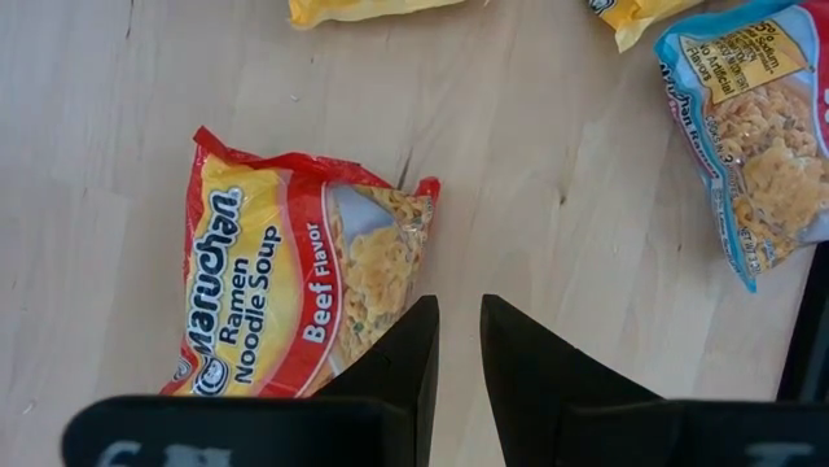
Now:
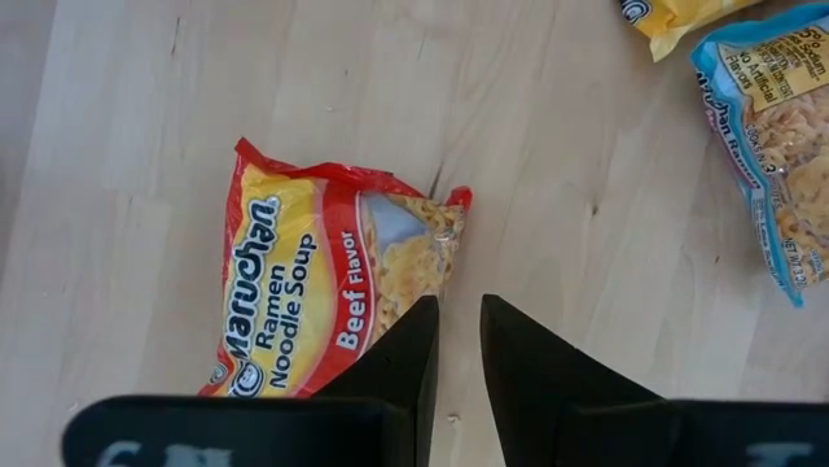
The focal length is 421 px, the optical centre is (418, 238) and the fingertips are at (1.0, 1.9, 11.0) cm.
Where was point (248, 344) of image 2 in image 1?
[211, 340]
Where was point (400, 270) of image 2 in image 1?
[368, 262]
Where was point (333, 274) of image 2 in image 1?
[299, 266]
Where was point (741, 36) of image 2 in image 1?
[701, 29]
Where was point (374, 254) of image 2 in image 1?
[341, 246]
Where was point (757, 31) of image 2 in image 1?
[716, 24]
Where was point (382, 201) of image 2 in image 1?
[349, 192]
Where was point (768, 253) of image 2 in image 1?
[726, 241]
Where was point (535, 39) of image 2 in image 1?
[503, 29]
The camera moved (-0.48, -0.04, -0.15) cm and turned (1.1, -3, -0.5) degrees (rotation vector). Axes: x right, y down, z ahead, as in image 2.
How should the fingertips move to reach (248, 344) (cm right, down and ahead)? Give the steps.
Same point in image 1: (211, 340)
Lens distortion: small
Corrected for the turn = (211, 340) rotated by (-1.1, 3, 0.5) degrees = (236, 344)
Shift in x = 236 - 248 = -12 px
Pixels from centre = 236 - 418 = -182 px
Depth = (focal length * move right - pixels from centre * move ahead) / shift = (421 * (-0.48) - (-182) * (-0.15)) / (-12) = (-202.08 - 27.3) / (-12) = -229.38 / (-12) = 19.1 cm
Right of the camera = (x - centre x) * depth / focal length = (248 - 418) * 19.1 / 421 = -7.7 cm
Down from the camera = (y - centre y) * depth / focal length = (344 - 238) * 19.1 / 421 = 4.8 cm
Offset = (right, down, depth) - fingertips = (-7.7, 4.8, 19.1) - (1.0, 1.9, 11.0) = (-8.7, 2.9, 8.1) cm
Between the fingers? no
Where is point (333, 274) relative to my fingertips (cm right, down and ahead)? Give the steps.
Same point in image 1: (299, 266)
Lens distortion: small
Corrected for the turn = (299, 266) rotated by (-1.1, 3, 0.5) degrees = (322, 273)
Shift in x = 322 - 333 = -11 px
Pixels from centre = 322 - 418 = -96 px
Depth = (focal length * move right - pixels from centre * move ahead) / shift = (421 * (-0.48) - (-96) * (-0.15)) / (-11) = (-202.08 - 14.4) / (-11) = -216.48 / (-11) = 19.7 cm
Right of the camera = (x - centre x) * depth / focal length = (333 - 418) * 19.7 / 421 = -4.0 cm
Down from the camera = (y - centre y) * depth / focal length = (274 - 238) * 19.7 / 421 = 1.7 cm
Offset = (right, down, depth) - fingertips = (-4.0, 1.7, 19.7) - (1.0, 1.9, 11.0) = (-5.0, -0.2, 8.7) cm
Between the fingers? no
